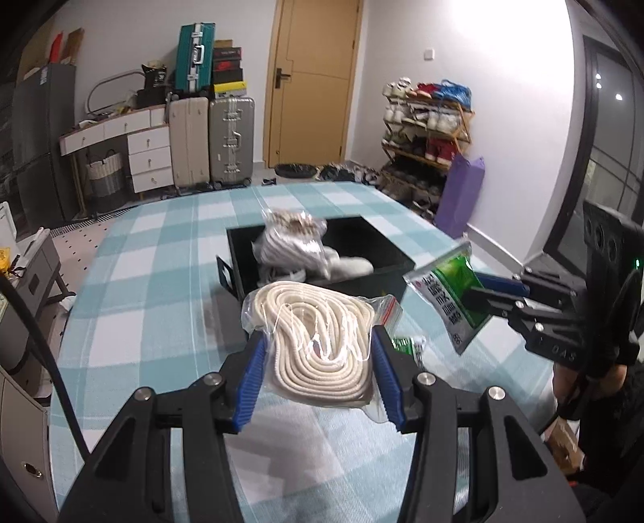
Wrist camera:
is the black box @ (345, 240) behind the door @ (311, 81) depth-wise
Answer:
no
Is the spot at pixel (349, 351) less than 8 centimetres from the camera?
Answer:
no
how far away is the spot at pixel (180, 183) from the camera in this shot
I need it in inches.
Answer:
approximately 63 inches
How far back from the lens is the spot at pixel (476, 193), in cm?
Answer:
approximately 133 centimetres
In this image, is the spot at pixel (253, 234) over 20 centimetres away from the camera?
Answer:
yes
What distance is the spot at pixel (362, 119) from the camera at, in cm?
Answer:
approximately 227 centimetres
